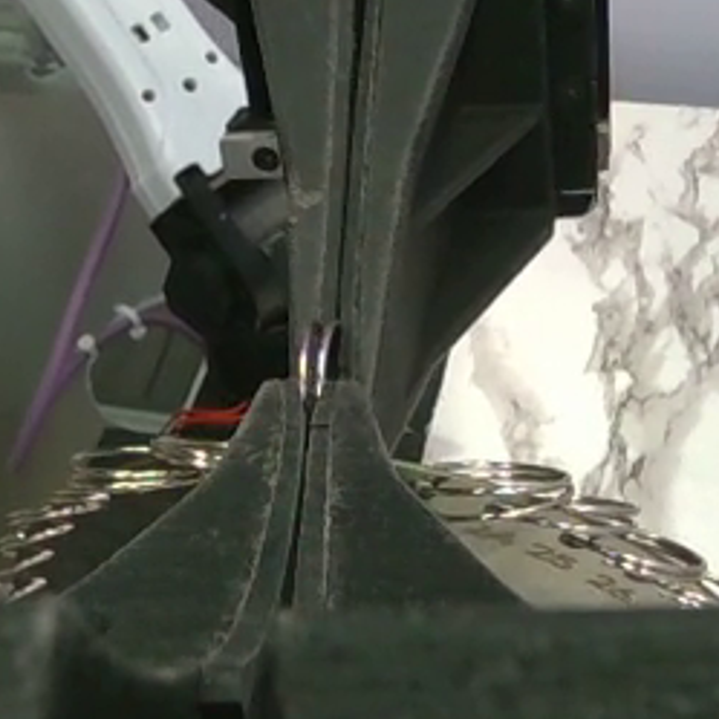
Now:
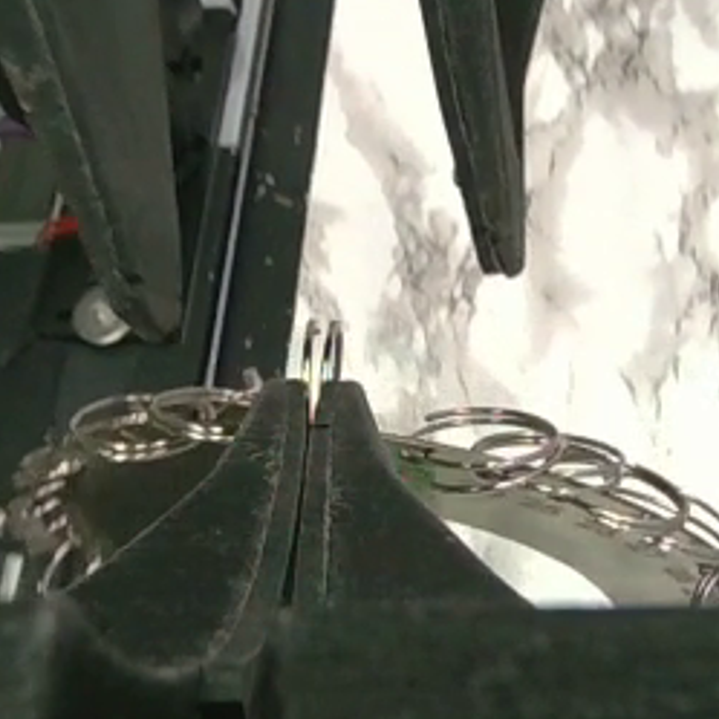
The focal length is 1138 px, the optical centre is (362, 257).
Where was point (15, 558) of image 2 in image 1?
out of view
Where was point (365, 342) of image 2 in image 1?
hidden
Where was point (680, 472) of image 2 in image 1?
out of view
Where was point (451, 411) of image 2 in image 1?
hidden
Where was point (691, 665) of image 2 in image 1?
on the gripper
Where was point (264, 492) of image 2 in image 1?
on the gripper
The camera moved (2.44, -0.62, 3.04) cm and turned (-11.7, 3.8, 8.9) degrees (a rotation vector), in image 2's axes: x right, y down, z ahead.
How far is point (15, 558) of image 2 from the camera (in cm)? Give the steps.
In image 1: out of view, so can't triangulate
Depth ≈ 46.3 cm
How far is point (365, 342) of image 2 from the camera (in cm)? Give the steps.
In image 1: hidden, so can't triangulate
Depth ≈ 49.4 cm
